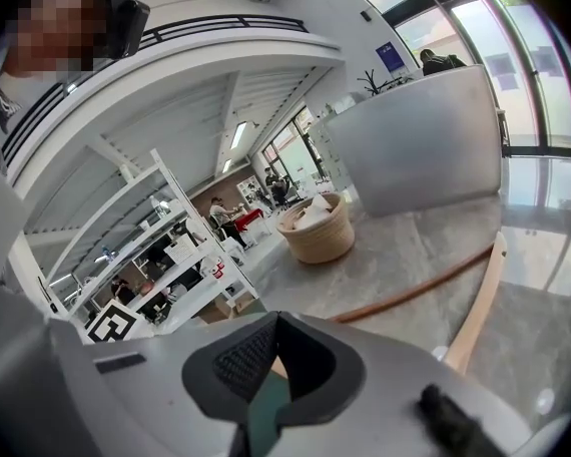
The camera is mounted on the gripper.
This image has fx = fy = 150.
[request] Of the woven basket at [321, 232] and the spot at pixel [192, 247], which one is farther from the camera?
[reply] The spot at pixel [192, 247].
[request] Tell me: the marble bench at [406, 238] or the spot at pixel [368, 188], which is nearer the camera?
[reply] The marble bench at [406, 238].
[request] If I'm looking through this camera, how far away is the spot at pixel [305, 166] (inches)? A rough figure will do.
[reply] 185 inches.
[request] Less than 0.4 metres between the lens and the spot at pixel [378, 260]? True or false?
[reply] True.
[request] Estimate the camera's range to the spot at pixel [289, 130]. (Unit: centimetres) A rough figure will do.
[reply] 431 centimetres.
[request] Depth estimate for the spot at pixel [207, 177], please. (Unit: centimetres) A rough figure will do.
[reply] 485 centimetres.
